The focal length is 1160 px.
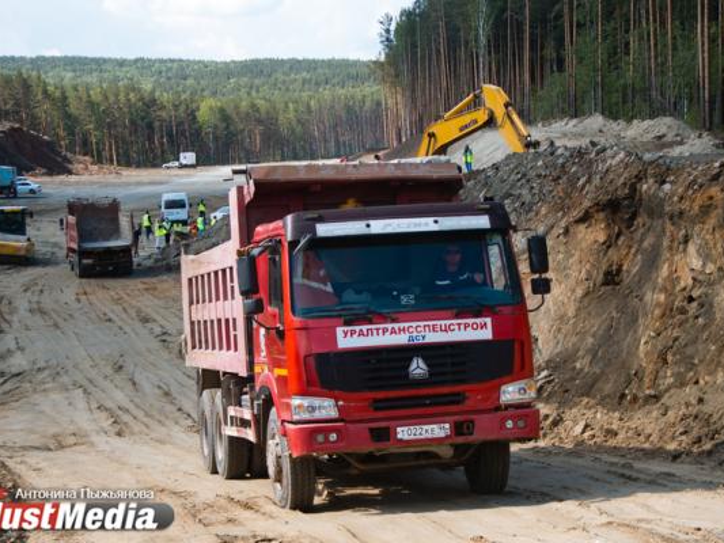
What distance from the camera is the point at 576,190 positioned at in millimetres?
21998

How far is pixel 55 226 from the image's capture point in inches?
2663

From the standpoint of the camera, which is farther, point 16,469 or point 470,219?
point 16,469

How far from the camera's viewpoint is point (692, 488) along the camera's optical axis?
11.3 metres

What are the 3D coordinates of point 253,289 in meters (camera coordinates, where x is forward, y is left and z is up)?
(11.14, 1.05, -0.18)

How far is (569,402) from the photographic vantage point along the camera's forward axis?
17.6 meters

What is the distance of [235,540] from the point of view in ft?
33.0

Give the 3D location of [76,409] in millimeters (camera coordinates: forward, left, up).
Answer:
(25910, 6392, -3089)

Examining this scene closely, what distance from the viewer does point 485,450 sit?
38.3 feet

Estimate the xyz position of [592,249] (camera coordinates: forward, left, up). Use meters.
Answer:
(19.75, -3.94, 0.38)

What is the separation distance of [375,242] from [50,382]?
20.2 meters

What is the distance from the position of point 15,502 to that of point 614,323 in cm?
961

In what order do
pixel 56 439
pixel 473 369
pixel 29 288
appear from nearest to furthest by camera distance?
pixel 473 369, pixel 56 439, pixel 29 288

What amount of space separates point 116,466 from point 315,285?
24.3 ft

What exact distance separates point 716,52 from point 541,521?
60.2 meters

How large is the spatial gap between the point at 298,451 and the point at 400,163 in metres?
3.95

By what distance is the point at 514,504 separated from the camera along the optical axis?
10952 millimetres

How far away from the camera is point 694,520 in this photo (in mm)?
9467

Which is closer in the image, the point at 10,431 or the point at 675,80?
the point at 10,431

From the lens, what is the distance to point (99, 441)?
21456 millimetres

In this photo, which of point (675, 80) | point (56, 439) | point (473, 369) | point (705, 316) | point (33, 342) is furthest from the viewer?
point (675, 80)

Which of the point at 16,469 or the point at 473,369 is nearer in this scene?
the point at 473,369

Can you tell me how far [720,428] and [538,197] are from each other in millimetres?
11506
